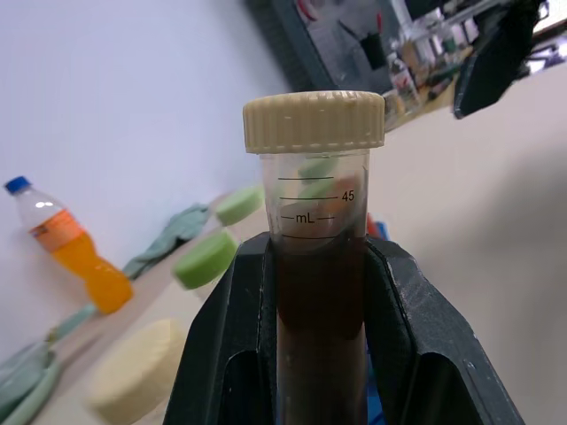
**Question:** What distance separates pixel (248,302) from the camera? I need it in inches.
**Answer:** Its depth is about 2.7 inches.

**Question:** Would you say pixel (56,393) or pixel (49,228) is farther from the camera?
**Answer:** I think pixel (49,228).

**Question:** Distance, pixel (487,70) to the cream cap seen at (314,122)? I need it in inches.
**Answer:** Around 6.0 inches.

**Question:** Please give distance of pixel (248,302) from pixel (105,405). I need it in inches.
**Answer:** Roughly 2.9 inches.

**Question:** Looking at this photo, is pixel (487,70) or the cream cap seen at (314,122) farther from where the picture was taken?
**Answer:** It's pixel (487,70).

